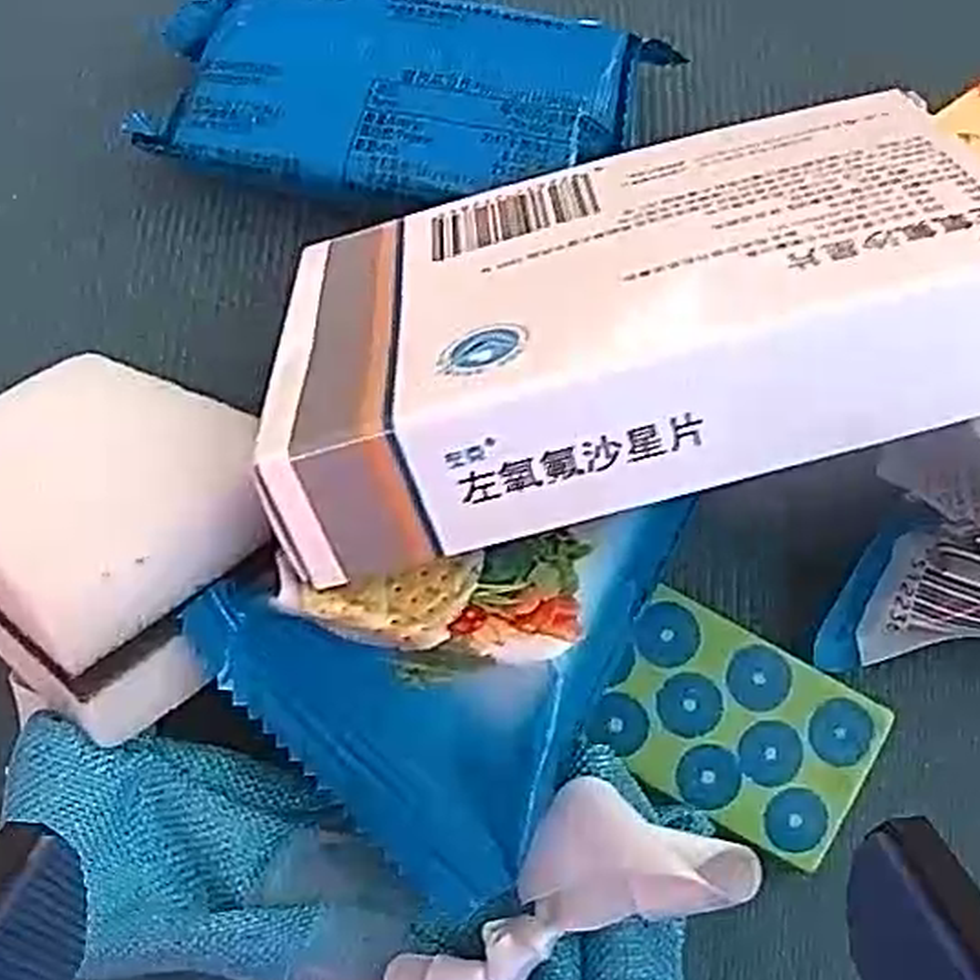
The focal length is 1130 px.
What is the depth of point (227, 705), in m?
0.168
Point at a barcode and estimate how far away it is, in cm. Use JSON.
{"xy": [572, 196], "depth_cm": 15.3}
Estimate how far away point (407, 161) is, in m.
0.185
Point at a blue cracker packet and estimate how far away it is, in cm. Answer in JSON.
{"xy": [329, 88], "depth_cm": 19.0}
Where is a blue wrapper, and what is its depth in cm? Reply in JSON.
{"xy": [440, 747], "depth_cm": 13.9}
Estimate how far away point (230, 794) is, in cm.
15.2
